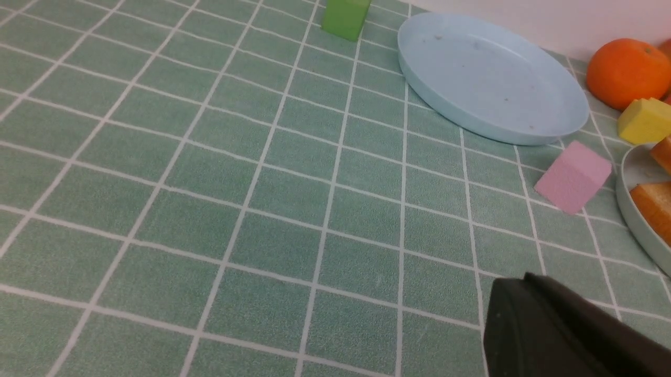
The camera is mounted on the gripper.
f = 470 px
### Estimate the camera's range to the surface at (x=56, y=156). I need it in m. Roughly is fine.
0.26 meters.

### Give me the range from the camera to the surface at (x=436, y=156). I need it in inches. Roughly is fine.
14 inches.

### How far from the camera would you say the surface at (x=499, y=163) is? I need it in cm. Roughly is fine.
37 centimeters.

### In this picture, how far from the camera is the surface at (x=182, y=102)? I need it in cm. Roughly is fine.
32 centimeters.

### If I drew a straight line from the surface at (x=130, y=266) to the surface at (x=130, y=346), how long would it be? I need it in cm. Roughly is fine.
4 centimeters.

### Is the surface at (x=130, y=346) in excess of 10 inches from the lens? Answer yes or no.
No.

